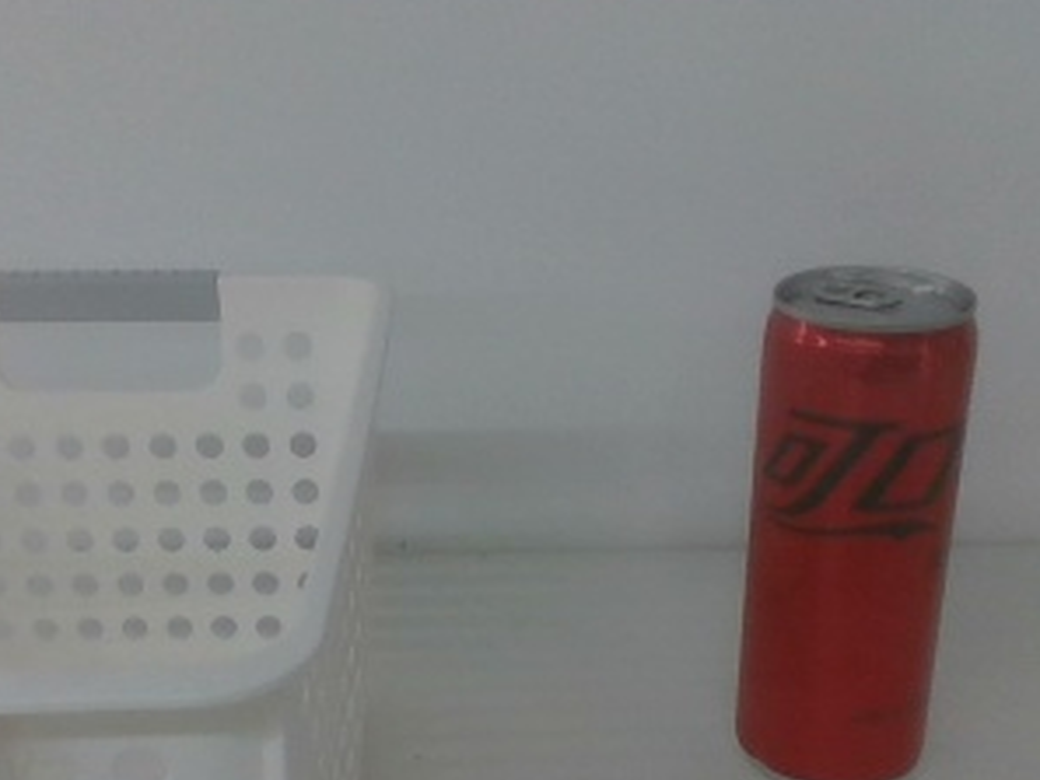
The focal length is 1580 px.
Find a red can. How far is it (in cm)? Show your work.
Position in the image: (866, 337)
Endpoints: (751, 516), (950, 538)
Span in the image = √((950 − 751)² + (538 − 516)²) = 200 px
True span ≈ 5.4 cm
Distance = focal length × true span ÷ span in the image = 1580 × 5.4 ÷ 200 = 42.7 cm
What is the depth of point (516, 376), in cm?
61.8
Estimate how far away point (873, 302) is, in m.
0.418
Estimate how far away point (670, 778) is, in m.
0.493
